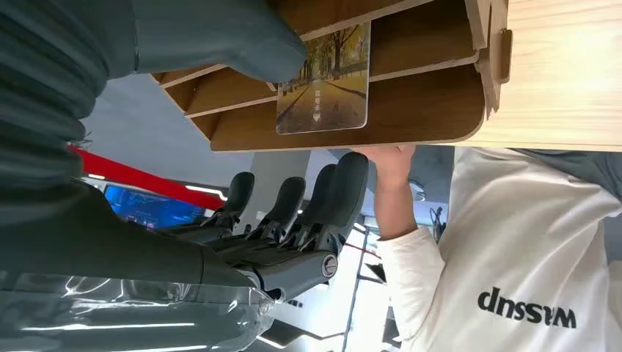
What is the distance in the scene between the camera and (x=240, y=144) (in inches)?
9.65

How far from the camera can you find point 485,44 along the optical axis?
11.6 cm

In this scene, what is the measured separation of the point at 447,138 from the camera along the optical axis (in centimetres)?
15.1

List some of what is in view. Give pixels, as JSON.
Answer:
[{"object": "card", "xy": [323, 80]}]
